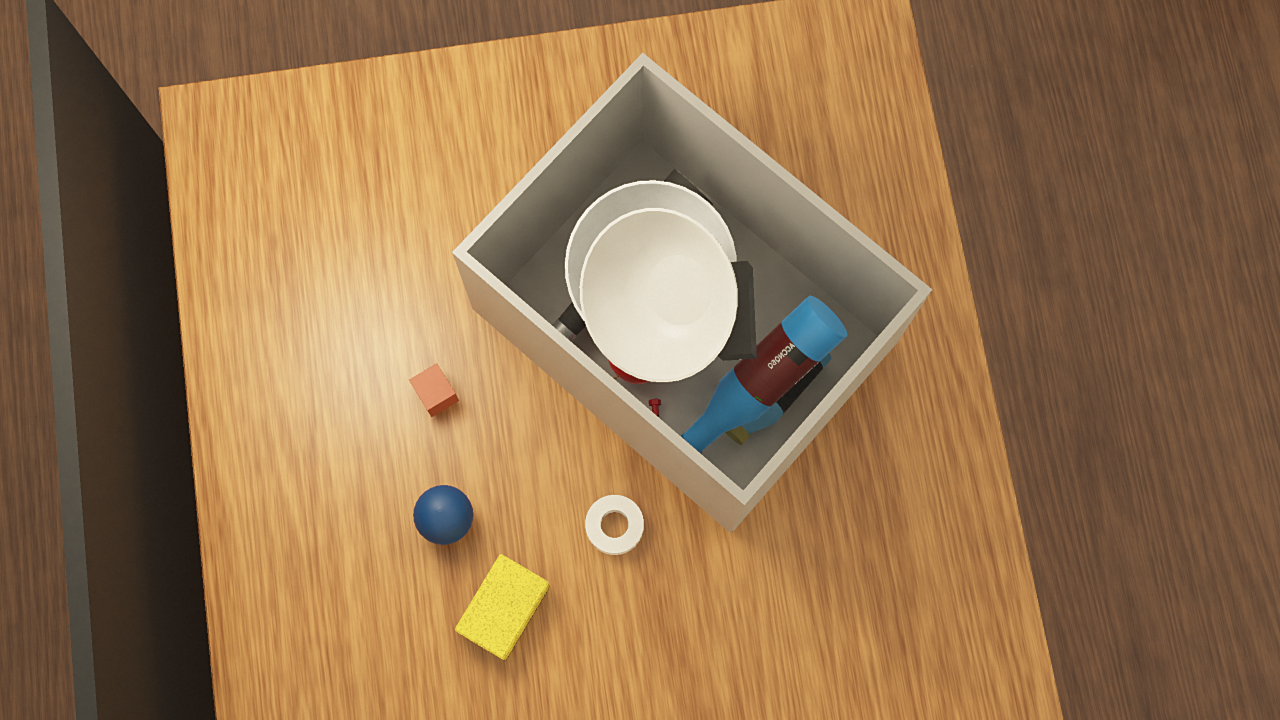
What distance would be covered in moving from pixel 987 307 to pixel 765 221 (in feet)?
3.19

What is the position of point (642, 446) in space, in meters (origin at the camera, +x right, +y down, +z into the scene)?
(0.003, 0.096, 1.760)

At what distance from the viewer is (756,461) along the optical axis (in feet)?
5.96

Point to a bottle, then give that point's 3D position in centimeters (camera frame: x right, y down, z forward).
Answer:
(769, 371), at (14.0, 1.2, 170.9)

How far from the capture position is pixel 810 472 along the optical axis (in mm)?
1818

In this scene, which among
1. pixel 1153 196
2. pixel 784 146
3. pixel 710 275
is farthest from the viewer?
pixel 1153 196

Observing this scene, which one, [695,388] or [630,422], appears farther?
[695,388]

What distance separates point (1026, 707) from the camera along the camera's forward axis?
175.7cm

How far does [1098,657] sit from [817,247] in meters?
1.12

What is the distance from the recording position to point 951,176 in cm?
273.6

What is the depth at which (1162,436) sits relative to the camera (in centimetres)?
263.0

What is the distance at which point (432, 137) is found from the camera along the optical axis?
1.91 m

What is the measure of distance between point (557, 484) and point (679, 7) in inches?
49.90

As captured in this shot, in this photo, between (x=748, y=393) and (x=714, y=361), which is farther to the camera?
(x=714, y=361)

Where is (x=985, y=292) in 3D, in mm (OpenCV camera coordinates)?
(586, -114, 2687)

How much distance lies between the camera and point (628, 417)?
167.3 centimetres

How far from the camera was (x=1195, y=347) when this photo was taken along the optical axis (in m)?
2.67

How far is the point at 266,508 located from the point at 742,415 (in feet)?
1.81
